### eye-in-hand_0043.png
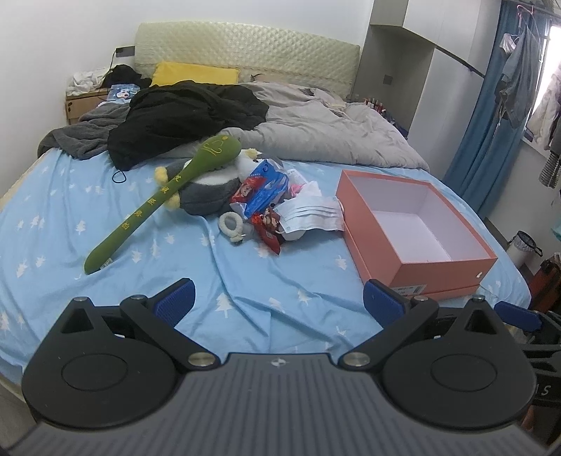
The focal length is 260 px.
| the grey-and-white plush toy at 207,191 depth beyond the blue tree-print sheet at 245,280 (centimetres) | 8.7 |
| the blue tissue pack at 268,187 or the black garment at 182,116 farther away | black garment |
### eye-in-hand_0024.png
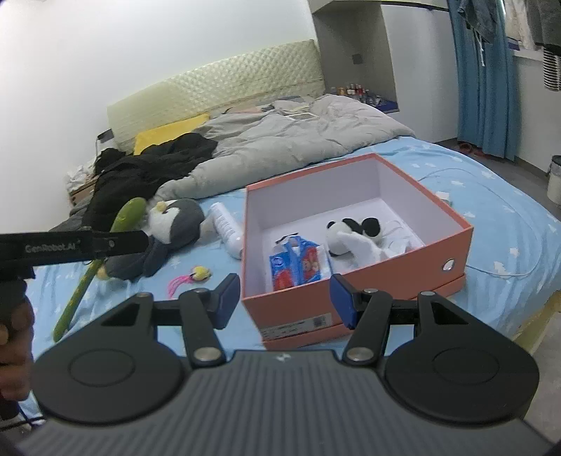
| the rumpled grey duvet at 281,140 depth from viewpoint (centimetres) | 86.0 |
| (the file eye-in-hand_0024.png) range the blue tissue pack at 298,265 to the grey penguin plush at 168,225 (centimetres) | 36.2 |
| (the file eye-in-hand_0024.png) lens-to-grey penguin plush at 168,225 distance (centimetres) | 57.6 |
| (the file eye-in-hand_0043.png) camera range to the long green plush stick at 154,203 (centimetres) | 48.4 |
